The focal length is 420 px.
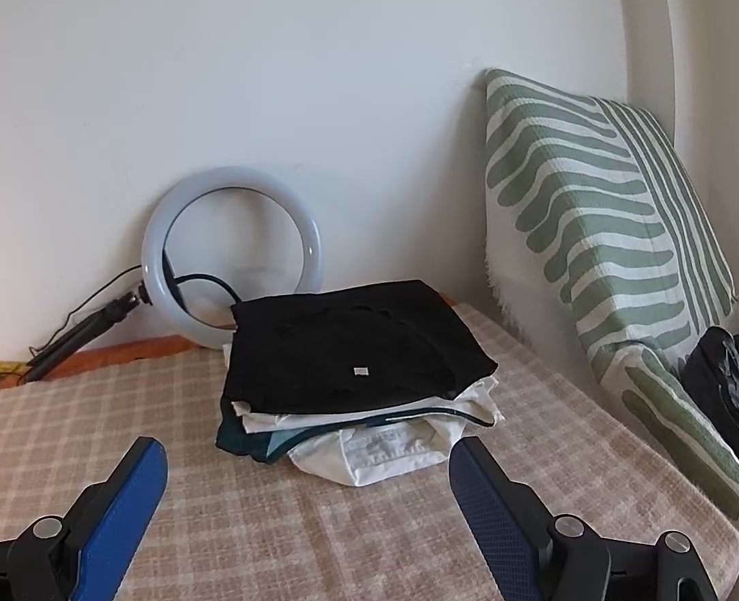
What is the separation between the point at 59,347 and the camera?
1.505 ft

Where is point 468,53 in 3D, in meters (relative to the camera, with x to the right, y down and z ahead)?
(0.178, -0.413, 0.602)

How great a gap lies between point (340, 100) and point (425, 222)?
0.243 m

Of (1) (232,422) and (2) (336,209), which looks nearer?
(1) (232,422)

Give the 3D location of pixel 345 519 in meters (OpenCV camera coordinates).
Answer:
(-0.015, 0.172, 0.297)

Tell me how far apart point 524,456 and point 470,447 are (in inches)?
12.10

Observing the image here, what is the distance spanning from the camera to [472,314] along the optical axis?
2.116ft

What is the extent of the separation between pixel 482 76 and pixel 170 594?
79.5 cm

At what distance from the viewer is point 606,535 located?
0.883 feet

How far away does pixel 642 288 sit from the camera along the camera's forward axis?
0.558 m

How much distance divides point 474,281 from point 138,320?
0.586 m

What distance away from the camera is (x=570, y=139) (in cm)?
59.0

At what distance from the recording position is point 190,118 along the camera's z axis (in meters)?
0.482

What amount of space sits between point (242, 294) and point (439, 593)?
47.4 cm

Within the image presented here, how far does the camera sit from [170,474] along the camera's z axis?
324mm

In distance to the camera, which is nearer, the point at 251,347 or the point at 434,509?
the point at 434,509

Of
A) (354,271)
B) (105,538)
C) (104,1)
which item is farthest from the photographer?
(354,271)

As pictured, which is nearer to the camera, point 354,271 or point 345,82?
point 345,82

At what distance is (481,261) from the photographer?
76.1 cm

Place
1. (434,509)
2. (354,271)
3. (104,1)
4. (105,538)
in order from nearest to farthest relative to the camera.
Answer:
(105,538) < (434,509) < (104,1) < (354,271)

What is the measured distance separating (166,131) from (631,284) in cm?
69.1

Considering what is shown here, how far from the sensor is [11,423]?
354mm

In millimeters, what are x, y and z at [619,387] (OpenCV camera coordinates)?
(334, 106, 472)
